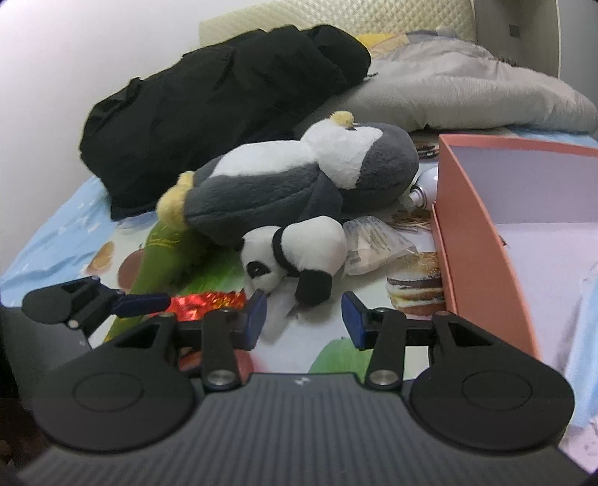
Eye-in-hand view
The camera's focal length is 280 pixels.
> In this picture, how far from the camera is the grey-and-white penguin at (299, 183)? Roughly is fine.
29 centimeters
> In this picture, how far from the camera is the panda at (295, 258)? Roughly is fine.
24 centimeters
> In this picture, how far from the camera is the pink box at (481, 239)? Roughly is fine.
15 centimeters
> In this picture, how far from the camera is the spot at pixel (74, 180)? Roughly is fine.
108 centimeters
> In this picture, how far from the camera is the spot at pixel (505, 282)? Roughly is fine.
11 centimeters
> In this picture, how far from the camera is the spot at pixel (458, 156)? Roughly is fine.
25 centimeters
